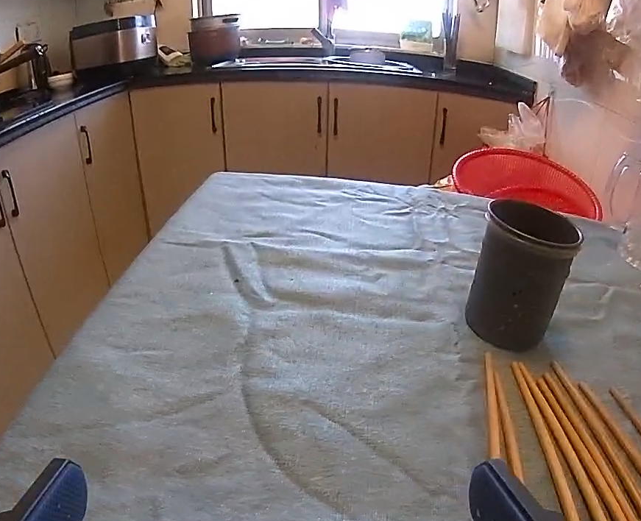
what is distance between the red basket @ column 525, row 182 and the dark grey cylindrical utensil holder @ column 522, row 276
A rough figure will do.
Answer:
80 cm
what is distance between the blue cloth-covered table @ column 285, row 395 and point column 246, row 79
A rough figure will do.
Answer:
138 cm
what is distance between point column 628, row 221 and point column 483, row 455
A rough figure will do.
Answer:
45 cm
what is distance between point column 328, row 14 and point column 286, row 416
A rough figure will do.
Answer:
184 cm
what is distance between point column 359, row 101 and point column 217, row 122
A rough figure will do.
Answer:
49 cm
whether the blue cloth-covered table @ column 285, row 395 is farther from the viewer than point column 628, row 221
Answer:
no
